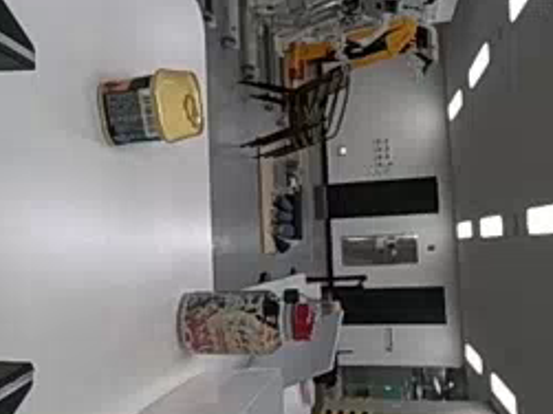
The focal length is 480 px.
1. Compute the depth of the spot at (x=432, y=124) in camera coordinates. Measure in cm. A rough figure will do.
959 centimetres
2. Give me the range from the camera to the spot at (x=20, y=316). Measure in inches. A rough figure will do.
10 inches
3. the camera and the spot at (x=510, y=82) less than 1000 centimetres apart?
yes
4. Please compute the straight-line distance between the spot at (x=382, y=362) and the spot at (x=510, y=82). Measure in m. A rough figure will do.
6.01 metres
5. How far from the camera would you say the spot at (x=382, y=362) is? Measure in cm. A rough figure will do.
977 centimetres
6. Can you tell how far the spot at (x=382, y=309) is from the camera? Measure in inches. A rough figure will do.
384 inches
